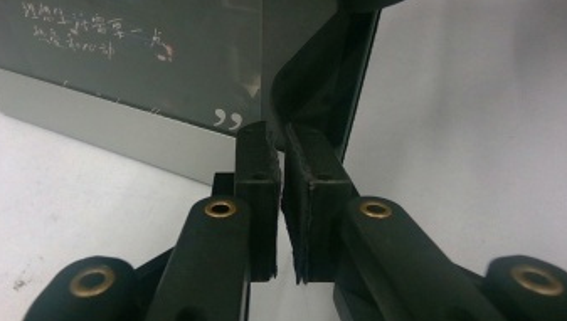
Input: Quick one: depth of the surface at (17,93)?
Output: 0.148 m
Input: Depth to the surface at (192,111), please.
Output: 0.109 m
Input: What distance is the surface at (64,32) from the camera at?
Output: 0.107 m
Input: Can you tell how far the surface at (317,294) is from the camera?
Output: 0.119 m
